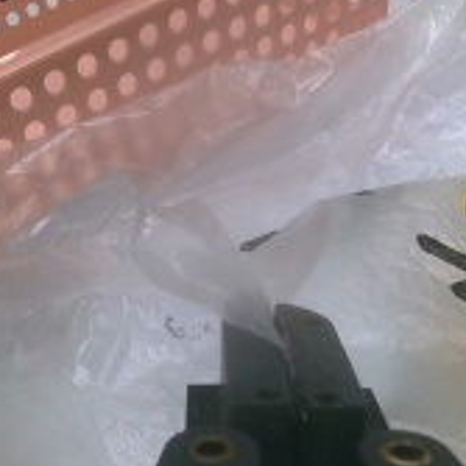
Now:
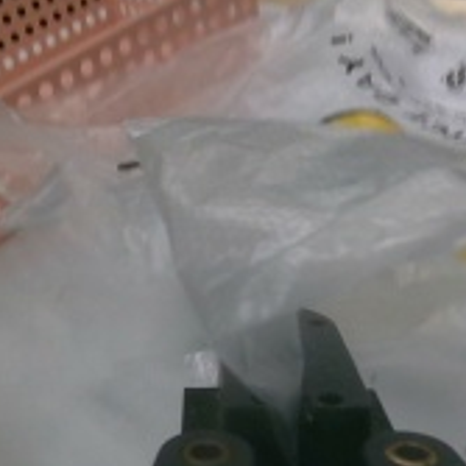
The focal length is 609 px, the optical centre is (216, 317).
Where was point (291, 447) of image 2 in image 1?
on the gripper
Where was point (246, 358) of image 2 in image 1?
moved
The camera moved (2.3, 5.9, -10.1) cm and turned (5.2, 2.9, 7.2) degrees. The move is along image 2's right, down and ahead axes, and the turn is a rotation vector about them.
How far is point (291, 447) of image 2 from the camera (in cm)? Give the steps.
Same point in image 1: it moves with the camera, so can't triangulate
Estimated depth ≈ 8.1 cm
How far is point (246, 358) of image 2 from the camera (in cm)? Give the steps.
Same point in image 1: it moved, so can't triangulate
Estimated depth ≈ 9.6 cm
